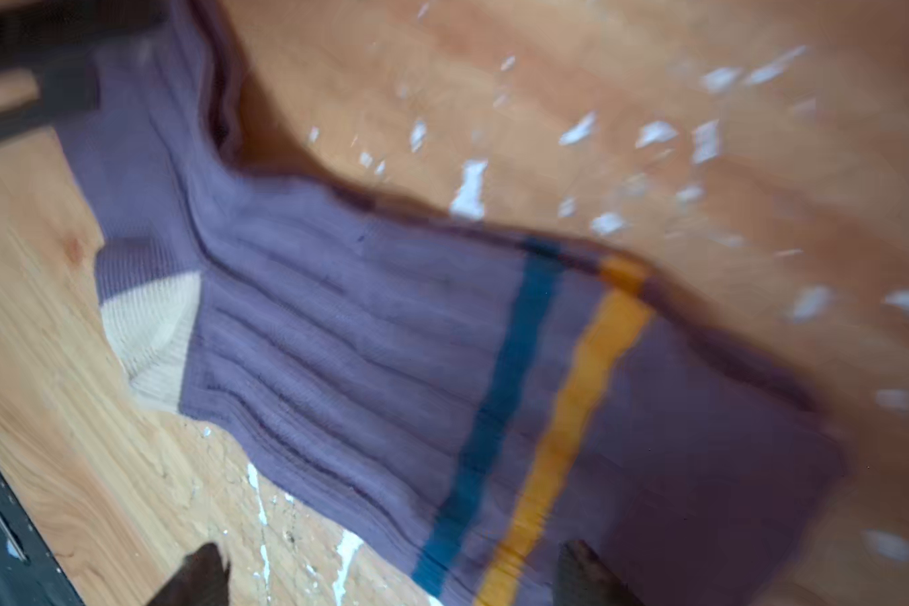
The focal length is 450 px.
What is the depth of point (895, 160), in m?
0.10
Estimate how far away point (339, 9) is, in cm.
14.3
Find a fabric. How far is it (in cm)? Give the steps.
Position in the image: (467, 384)
Edges: (81, 117), (760, 587)
Span in the image = √((760 − 81)² + (587 − 117)²) = 826 px
True span ≈ 24.6 cm
Depth = focal length × true span / span in the image = 450 × 24.6 / 826 = 13.4 cm
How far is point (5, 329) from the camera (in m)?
0.22
